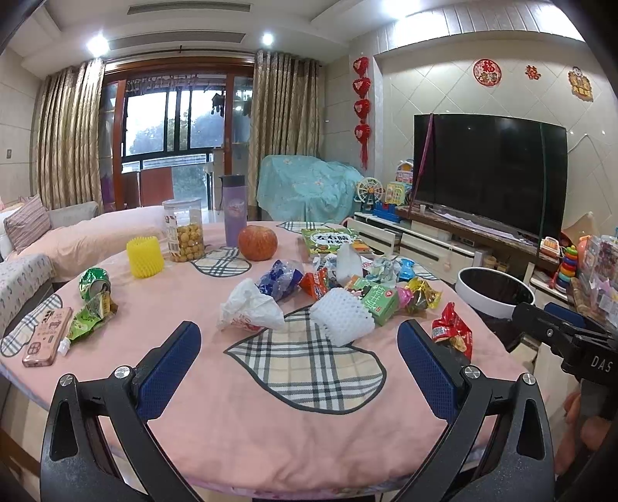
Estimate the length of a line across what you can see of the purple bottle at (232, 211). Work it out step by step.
Real size ≈ 6.5 cm
Opposite edges: (222, 211), (247, 211)
Apparent size = 247 - 222 = 25 px
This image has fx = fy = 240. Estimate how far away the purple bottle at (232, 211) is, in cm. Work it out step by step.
Distance = focal length * real size / apparent size = 240 * 6.5 / 25 = 62.4 cm
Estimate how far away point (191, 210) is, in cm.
53.1
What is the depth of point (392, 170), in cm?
201.5
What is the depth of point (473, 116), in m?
1.067
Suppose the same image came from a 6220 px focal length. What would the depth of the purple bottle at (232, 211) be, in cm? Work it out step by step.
Distance = focal length * real size / apparent size = 6220 * 6.5 / 25 = 1617.2 cm
